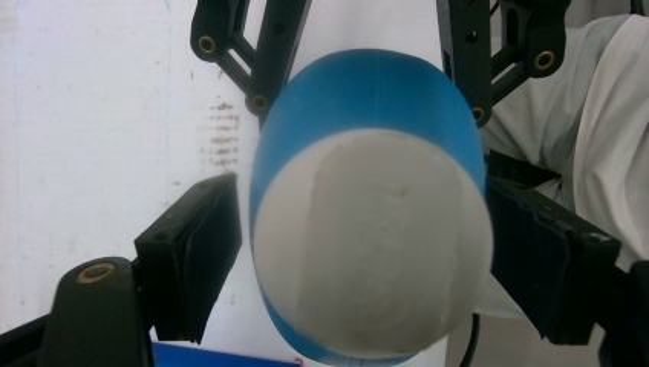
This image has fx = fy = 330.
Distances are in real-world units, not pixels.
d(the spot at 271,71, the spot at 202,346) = 35.0 cm
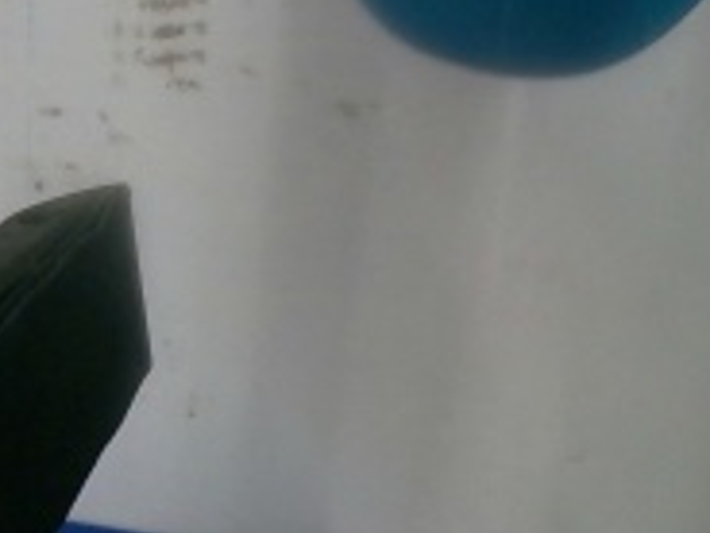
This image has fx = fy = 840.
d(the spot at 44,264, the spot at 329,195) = 25.7 cm
